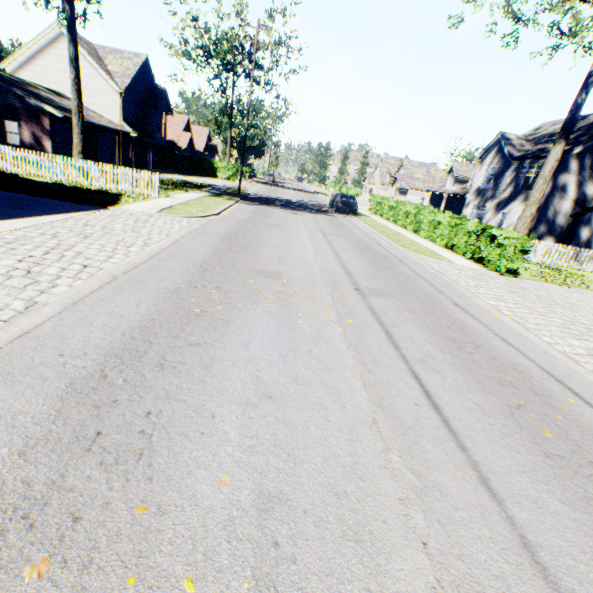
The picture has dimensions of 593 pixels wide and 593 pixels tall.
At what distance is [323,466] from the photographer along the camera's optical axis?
3.04 metres

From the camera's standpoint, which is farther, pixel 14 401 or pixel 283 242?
pixel 283 242

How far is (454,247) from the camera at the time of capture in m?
17.1

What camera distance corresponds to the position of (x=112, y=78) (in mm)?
28940

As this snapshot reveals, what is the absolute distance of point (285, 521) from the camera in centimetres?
251

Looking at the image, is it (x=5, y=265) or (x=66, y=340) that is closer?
(x=66, y=340)

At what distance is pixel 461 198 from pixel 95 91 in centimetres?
3965

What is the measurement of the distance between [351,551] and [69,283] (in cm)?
581

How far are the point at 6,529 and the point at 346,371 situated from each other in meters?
3.67

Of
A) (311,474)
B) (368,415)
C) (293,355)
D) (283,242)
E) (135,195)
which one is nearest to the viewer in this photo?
(311,474)

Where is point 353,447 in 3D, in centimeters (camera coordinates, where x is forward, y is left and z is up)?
(332, -58, -154)

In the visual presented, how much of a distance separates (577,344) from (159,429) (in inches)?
341

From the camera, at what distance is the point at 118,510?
7.64 feet

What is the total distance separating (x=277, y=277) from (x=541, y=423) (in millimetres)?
5661

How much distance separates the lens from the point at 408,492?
2.96 metres

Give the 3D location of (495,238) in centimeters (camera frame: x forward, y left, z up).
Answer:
(1386, -849, 249)

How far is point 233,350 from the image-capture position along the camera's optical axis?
456 centimetres

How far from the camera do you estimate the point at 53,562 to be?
1.99 metres

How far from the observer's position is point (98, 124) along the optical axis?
24.6 metres

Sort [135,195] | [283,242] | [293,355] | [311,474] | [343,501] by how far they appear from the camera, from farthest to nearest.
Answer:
1. [135,195]
2. [283,242]
3. [293,355]
4. [311,474]
5. [343,501]

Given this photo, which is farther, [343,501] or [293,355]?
[293,355]

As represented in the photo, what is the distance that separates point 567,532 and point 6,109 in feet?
105

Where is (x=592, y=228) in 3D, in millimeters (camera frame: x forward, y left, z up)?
(24778, -22410, 5181)
